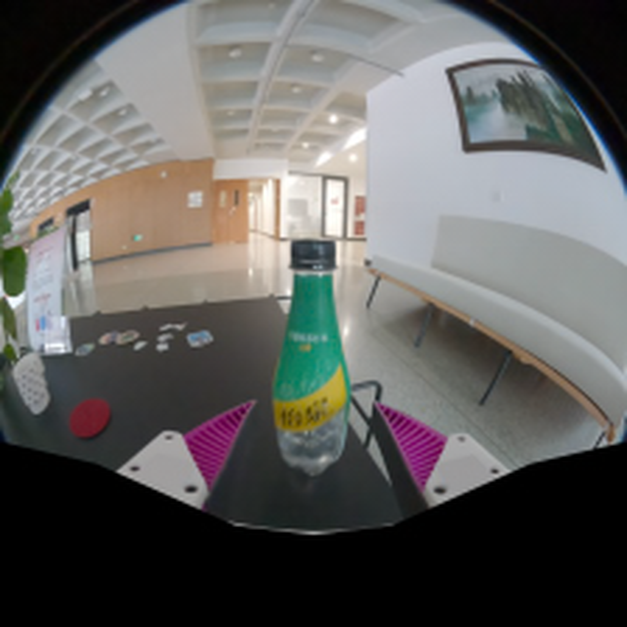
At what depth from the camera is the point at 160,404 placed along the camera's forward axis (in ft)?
0.912

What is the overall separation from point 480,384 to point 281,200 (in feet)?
23.773

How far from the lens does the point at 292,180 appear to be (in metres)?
6.768

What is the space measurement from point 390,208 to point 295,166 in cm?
515.7

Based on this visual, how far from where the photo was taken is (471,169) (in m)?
1.506

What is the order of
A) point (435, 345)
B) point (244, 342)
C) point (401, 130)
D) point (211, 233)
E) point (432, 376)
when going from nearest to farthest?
1. point (244, 342)
2. point (432, 376)
3. point (435, 345)
4. point (401, 130)
5. point (211, 233)

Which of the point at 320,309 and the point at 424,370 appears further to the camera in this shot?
the point at 424,370

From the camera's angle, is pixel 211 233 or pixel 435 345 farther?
pixel 211 233

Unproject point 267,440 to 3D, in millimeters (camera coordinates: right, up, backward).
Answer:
(-53, -146, -249)

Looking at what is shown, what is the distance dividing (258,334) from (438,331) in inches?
54.62

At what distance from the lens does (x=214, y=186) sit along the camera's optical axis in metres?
6.283

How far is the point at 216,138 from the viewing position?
15.171 feet

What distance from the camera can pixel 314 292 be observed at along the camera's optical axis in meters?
0.160

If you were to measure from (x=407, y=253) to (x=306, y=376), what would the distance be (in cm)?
290.1

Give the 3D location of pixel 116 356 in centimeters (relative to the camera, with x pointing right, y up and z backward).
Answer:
(-40.2, -9.0, -36.7)

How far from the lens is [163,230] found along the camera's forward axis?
5.942 meters

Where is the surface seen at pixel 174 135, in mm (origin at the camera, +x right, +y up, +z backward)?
(-2971, 3790, -3476)

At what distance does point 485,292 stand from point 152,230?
777.3cm

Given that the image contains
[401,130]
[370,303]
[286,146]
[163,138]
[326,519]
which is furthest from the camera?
[286,146]

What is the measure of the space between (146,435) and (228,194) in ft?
25.480

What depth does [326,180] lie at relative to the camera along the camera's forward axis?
6.856 meters

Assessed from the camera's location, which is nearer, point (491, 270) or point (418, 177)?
point (491, 270)

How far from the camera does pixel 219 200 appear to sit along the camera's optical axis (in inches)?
256.31
